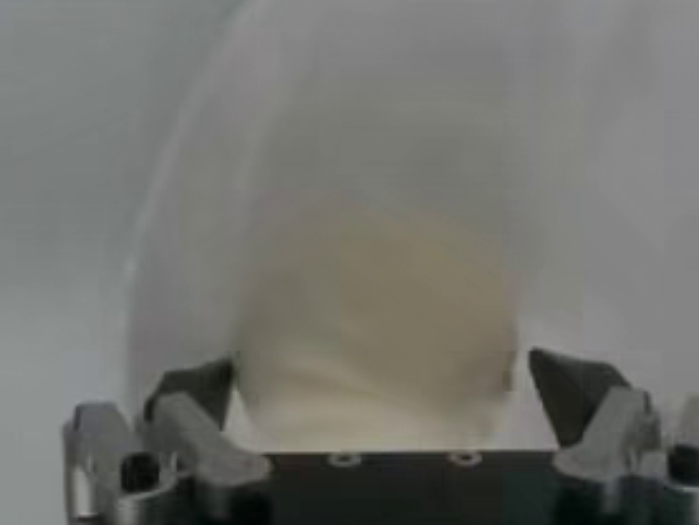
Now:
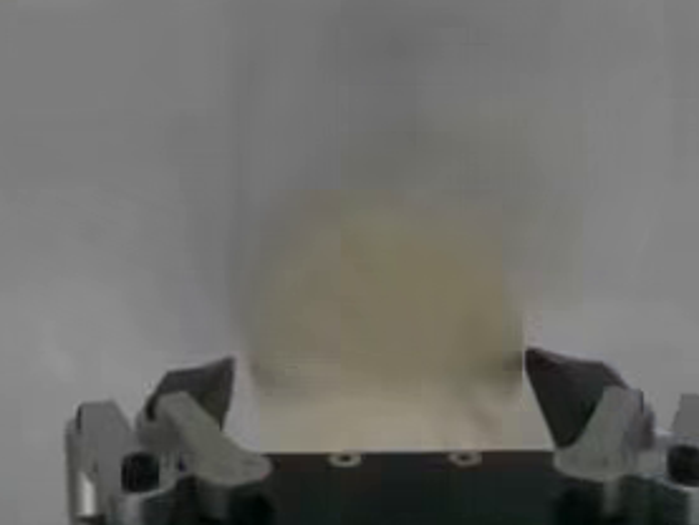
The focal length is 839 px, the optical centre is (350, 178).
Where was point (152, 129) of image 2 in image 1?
[489, 330]
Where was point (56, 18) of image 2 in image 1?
[434, 223]
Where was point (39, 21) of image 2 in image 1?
[420, 223]
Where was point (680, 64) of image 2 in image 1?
out of view
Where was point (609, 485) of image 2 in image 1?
on the gripper
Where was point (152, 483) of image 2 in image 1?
on the gripper
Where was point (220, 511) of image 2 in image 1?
on the gripper
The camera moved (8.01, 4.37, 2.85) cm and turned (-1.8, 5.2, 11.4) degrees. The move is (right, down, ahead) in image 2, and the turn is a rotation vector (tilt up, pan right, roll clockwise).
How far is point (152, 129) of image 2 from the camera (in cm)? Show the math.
Match in image 1: (489, 330)
Lens distortion: small
Corrected for the turn = (489, 330) rotated by (1.8, -5.2, -11.4) degrees = (436, 279)
Disparity in x = 436 − 152 = 284 px
Pixels from centre = 436 − 350 = 86 px
Depth = (focal length × move right − pixels from centre × move ahead) / disparity = (839 × 8.01 − 86 × 2.85) / 284 = (6720.39 − 245.1) / 284 = 6475.29 / 284 = 22.8 cm
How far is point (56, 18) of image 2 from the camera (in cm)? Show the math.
Match in image 1: (434, 223)
Lens distortion: small
Corrected for the turn = (434, 223) rotated by (1.8, -5.2, -11.4) degrees = (363, 187)
Disparity in x = 363 − 56 = 307 px
Pixels from centre = 363 − 350 = 13 px
Depth = (focal length × move right − pixels from centre × move ahead) / disparity = (839 × 8.01 − 13 × 2.85) / 307 = (6720.39 − 37.05) / 307 = 6683.34 / 307 = 21.8 cm
